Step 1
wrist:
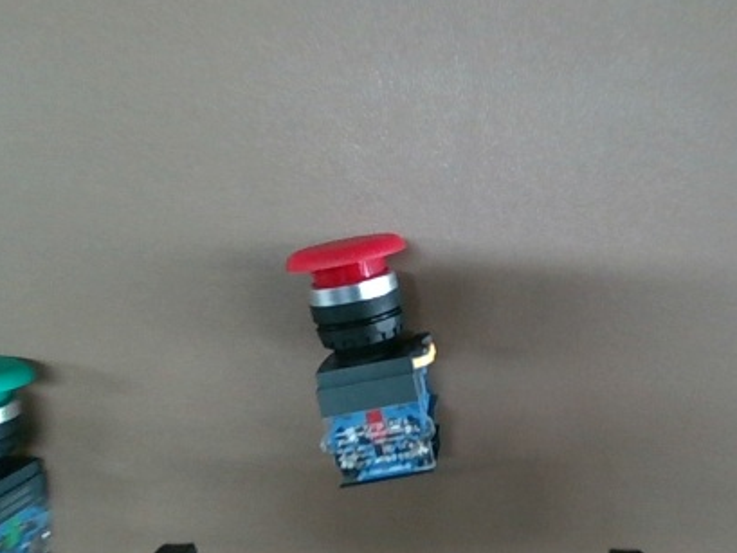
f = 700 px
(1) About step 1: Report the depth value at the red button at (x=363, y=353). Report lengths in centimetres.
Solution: 22.8 centimetres
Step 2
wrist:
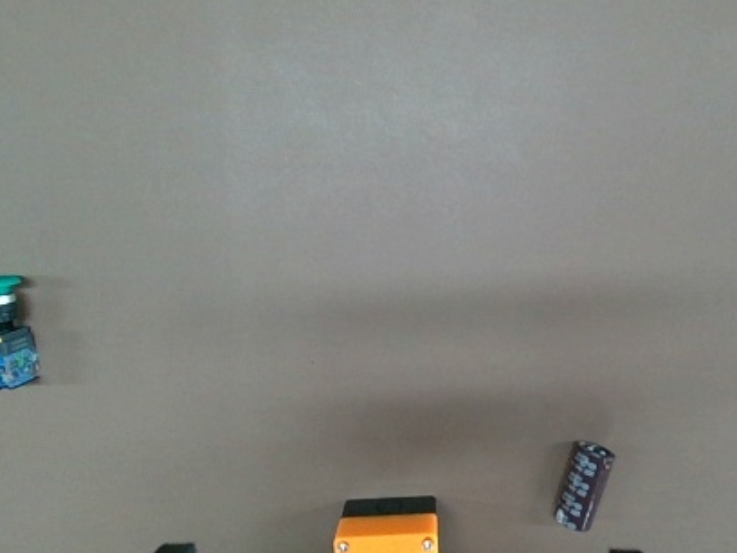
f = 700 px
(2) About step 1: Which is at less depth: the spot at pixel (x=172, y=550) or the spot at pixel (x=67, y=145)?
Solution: The spot at pixel (x=172, y=550)
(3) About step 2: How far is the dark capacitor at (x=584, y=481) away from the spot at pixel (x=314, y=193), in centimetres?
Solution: 29.1 centimetres
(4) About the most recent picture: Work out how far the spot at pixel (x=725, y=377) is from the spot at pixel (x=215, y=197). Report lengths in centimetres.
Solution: 40.4 centimetres
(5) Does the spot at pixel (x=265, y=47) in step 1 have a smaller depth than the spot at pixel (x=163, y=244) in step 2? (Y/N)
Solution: Y
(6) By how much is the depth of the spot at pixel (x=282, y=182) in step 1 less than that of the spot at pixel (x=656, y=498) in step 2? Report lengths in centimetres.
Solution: 27.3 centimetres
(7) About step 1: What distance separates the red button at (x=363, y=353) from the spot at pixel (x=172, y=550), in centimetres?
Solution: 9.7 centimetres
